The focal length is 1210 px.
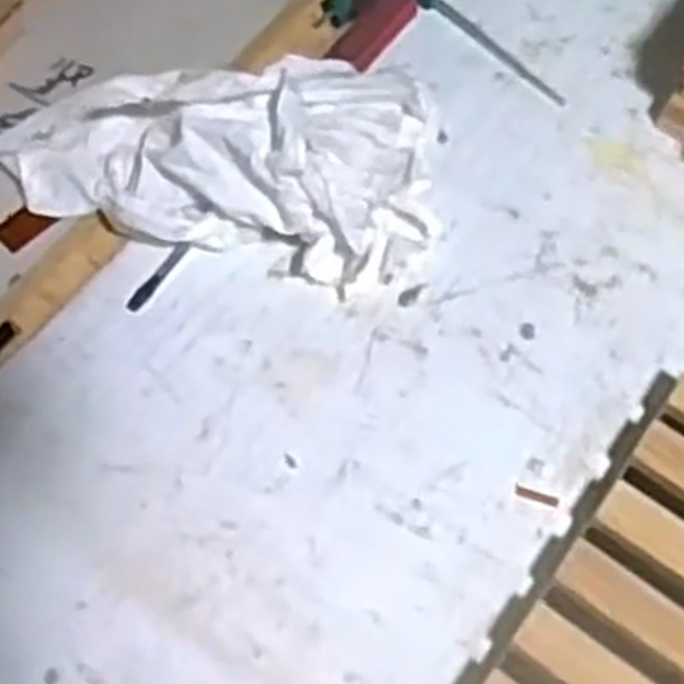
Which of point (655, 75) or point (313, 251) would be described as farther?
point (655, 75)

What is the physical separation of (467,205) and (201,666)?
0.246 m

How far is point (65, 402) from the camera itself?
1.739 feet

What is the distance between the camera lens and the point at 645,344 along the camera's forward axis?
0.565 metres

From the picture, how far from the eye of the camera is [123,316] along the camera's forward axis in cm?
55.0

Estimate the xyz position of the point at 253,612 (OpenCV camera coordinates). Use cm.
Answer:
(-3.6, 10.7, 49.7)

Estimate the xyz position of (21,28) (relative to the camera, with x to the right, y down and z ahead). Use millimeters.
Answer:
(-163, -159, 595)

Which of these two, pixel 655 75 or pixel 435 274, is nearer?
pixel 435 274

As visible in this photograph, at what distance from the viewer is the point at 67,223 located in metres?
0.552

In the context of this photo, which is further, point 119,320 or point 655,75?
point 655,75

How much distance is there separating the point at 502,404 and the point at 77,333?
0.628 feet

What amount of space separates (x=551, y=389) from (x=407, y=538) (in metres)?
0.095

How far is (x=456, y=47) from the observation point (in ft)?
2.070

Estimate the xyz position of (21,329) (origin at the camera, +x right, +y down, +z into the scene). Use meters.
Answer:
(-0.145, -0.005, 0.543)

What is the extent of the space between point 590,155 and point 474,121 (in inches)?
2.29

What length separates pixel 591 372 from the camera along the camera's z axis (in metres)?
0.555

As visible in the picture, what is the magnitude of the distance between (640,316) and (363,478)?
0.151 metres

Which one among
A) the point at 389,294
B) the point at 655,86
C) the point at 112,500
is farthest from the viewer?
the point at 655,86

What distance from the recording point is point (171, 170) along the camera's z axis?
540 mm

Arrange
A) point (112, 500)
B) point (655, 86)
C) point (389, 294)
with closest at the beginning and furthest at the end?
point (112, 500), point (389, 294), point (655, 86)

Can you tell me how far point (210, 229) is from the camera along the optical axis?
1.807 ft

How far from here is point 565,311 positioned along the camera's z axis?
569mm

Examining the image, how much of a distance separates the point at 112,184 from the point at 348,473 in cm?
16.6
